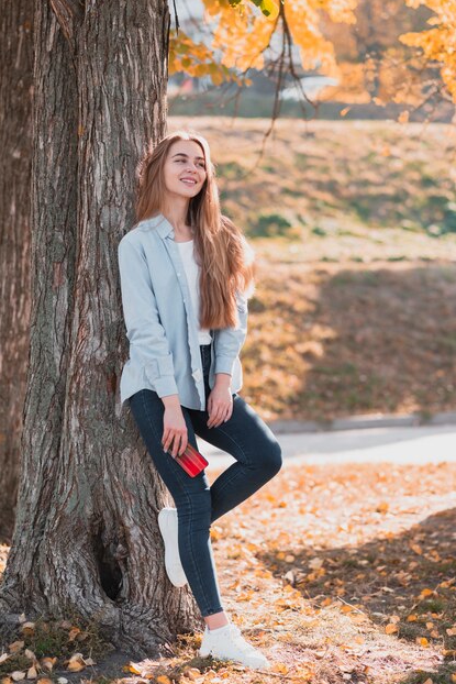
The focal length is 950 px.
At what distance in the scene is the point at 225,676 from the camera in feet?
12.5

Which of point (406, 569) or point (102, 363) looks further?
point (406, 569)

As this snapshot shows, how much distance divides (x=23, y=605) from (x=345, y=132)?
958 inches

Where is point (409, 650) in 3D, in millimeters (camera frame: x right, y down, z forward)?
(835, 1419, 4351)

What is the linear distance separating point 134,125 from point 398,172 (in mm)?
21566

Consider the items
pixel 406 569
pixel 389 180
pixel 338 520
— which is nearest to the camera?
pixel 406 569

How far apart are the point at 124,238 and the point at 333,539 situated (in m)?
3.59

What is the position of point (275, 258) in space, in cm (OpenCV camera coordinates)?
(92, -162, 1850)

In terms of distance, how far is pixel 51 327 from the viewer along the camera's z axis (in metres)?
4.50

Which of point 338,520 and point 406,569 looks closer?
point 406,569

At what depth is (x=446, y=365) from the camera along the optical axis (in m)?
15.5

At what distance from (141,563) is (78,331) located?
1.09m

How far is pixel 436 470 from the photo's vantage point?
9.55 m

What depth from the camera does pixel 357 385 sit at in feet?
48.1

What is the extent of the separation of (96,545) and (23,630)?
1.58 ft

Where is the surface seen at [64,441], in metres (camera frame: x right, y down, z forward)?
(-0.75, 0.46, 4.35)

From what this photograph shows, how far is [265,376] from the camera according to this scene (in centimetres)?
1449

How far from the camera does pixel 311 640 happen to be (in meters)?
4.31

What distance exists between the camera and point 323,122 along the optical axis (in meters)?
28.6

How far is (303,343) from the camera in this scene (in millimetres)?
15390

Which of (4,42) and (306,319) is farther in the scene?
(306,319)

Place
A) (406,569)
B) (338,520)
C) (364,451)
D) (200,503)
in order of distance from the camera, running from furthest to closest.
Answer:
1. (364,451)
2. (338,520)
3. (406,569)
4. (200,503)

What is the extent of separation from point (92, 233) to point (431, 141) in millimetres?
24275
